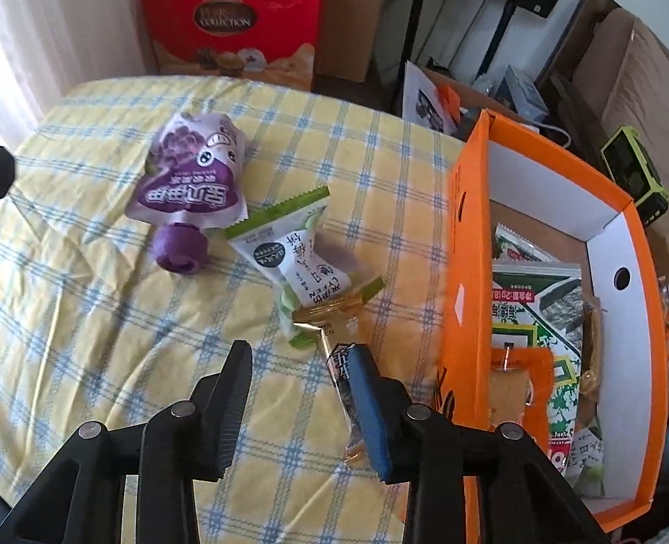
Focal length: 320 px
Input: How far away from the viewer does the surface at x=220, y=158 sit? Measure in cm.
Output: 18.9 centimeters.
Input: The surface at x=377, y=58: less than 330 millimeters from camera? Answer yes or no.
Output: No.
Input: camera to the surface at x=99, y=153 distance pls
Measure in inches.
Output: 8.0 inches.
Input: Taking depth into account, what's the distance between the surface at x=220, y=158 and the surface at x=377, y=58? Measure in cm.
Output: 80.2 centimeters.
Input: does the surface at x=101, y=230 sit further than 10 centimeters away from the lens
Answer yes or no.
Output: Yes.
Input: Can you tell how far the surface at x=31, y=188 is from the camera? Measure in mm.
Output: 180 millimeters.
